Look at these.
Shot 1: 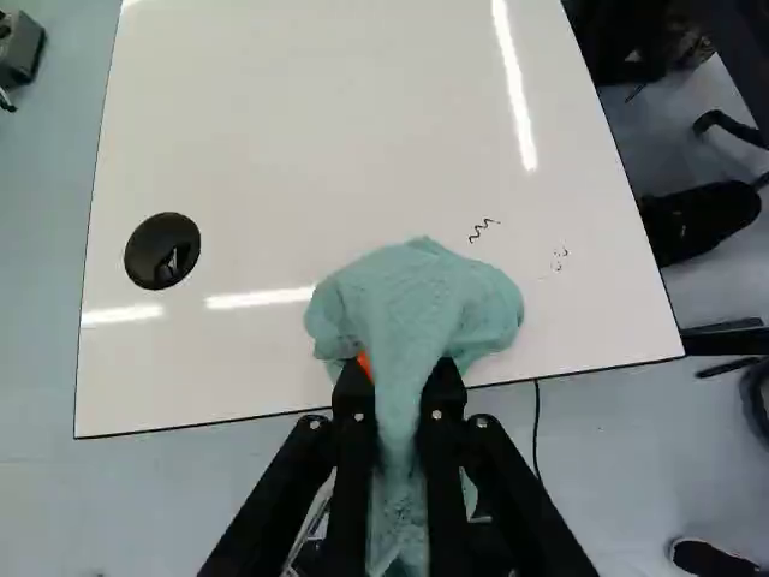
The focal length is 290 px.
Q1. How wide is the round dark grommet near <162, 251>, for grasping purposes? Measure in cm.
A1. Around 7.7 cm across.

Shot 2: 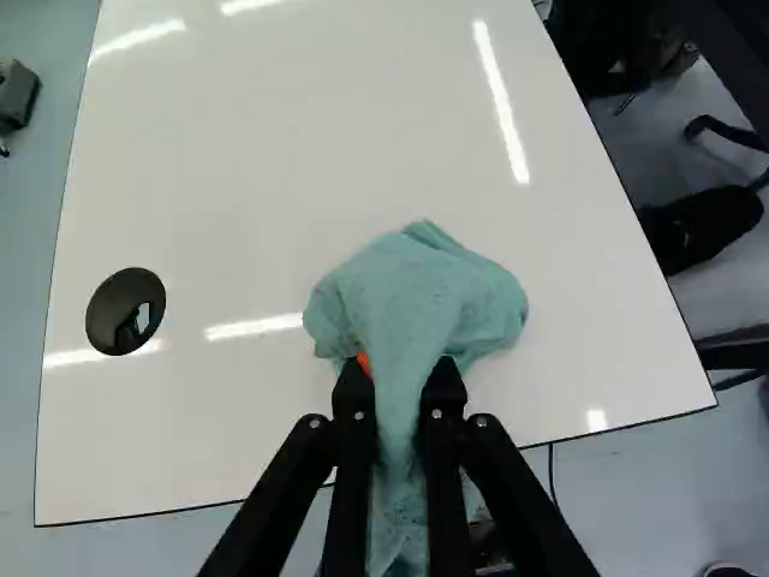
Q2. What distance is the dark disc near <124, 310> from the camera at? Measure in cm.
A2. Its depth is about 27.5 cm.

